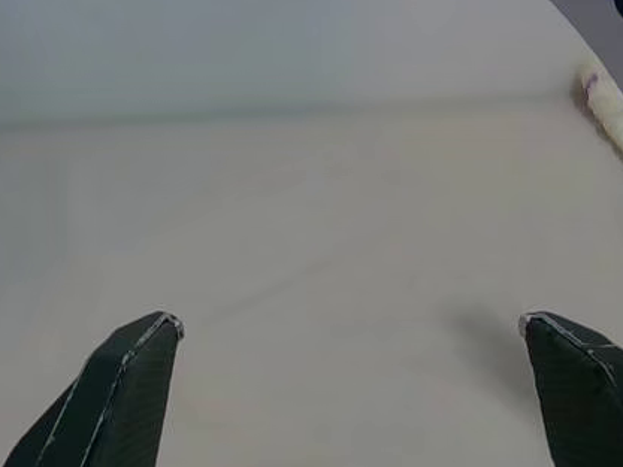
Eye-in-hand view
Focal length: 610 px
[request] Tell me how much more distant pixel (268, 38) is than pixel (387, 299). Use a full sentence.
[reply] Behind pixel (387, 299), at a greater camera distance, sits pixel (268, 38), by 30.8cm.
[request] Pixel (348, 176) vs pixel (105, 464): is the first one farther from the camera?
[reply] Yes
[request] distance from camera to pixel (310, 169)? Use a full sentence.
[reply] Seen from the camera, pixel (310, 169) lies at a depth of 80.3cm.
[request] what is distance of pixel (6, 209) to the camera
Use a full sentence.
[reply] Seen from the camera, pixel (6, 209) lies at a depth of 78.1cm.
